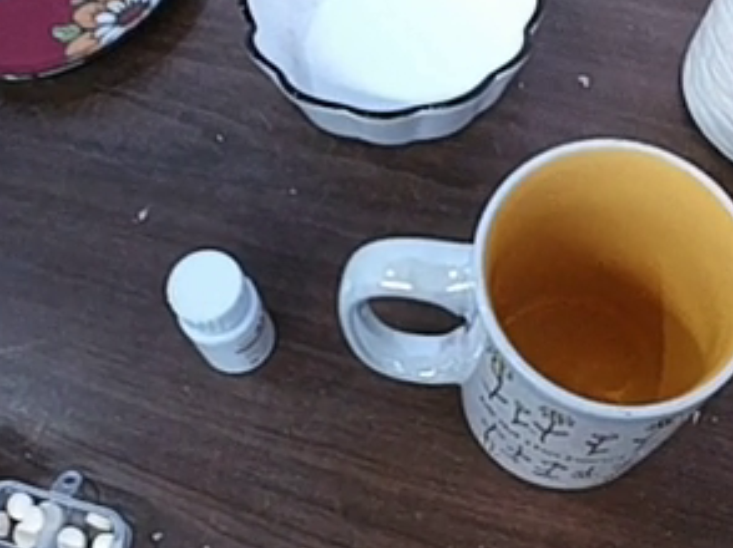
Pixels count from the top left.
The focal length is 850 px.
Which is smaller in real life, the white bowl seen at (x=392, y=18) or the white bottle seen at (x=215, y=305)?
Answer:
The white bottle
Compared to the white bowl seen at (x=392, y=18), is the cream mug seen at (x=604, y=292) more to the left or to the right in this photo?
Answer:
Right
From the camera's view, does the cream mug seen at (x=604, y=292) sit to the right or to the left of the white bottle seen at (x=215, y=305)?
Answer:
Right
The white bowl seen at (x=392, y=18) remains still. In the picture, must the white bottle seen at (x=215, y=305) travel down or up to get to it?
Answer:
Up
